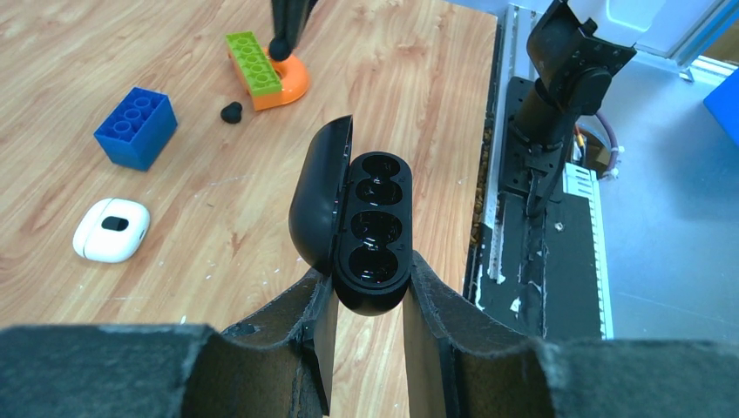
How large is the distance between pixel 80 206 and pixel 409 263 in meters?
0.335

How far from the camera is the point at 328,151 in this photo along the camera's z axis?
120 mm

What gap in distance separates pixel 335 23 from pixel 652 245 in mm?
478

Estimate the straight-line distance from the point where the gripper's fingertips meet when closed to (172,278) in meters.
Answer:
0.225

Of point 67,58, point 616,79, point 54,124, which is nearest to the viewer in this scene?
point 54,124

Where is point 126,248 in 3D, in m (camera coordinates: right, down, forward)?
(-0.195, 0.028, 0.291)

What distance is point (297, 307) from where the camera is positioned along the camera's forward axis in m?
0.088

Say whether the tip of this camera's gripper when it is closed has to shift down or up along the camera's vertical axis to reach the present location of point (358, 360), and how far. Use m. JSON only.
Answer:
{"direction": "down", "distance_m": 0.097}

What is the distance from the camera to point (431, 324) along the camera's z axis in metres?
0.080

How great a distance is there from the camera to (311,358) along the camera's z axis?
0.072 m

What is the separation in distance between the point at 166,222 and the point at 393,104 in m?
0.277

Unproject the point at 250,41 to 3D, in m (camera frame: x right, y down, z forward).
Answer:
(-0.144, -0.196, 0.428)

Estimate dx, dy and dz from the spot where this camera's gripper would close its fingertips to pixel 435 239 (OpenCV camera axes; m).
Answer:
(0.058, 0.008, 0.211)

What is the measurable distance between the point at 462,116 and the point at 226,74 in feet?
0.932

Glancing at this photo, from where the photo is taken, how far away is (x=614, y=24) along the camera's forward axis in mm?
307

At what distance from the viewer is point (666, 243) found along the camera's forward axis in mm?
403

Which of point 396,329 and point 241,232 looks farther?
point 241,232

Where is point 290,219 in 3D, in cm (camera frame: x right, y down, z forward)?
(-2.5, 0.2, 11.0)

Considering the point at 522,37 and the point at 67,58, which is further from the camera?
the point at 522,37

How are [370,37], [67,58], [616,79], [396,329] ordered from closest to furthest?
[396,329] < [67,58] < [370,37] < [616,79]

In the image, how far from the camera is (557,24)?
34.8cm

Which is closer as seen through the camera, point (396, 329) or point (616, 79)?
point (396, 329)

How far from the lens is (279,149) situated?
15.27 inches

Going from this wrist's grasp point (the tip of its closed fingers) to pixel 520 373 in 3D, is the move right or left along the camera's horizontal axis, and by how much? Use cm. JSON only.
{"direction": "right", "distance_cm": 1.6}

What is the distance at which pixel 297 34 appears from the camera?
23.9 centimetres

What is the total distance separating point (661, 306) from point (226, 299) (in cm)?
40.0

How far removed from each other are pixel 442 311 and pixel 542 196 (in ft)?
1.150
